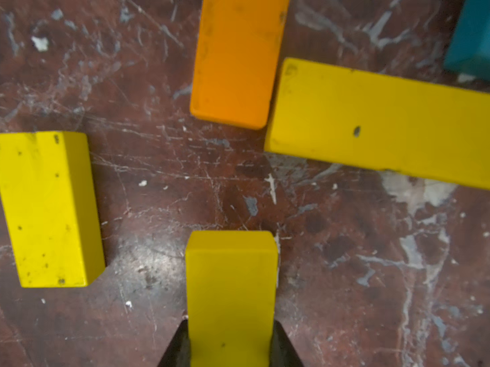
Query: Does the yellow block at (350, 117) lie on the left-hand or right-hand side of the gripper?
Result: Right
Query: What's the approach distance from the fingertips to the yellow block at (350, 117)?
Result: 2 cm
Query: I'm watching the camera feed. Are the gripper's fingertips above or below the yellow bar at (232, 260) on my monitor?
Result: Below
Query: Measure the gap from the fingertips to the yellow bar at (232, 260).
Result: 4 cm
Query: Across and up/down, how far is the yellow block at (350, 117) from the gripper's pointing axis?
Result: 4 cm right, then 8 cm up
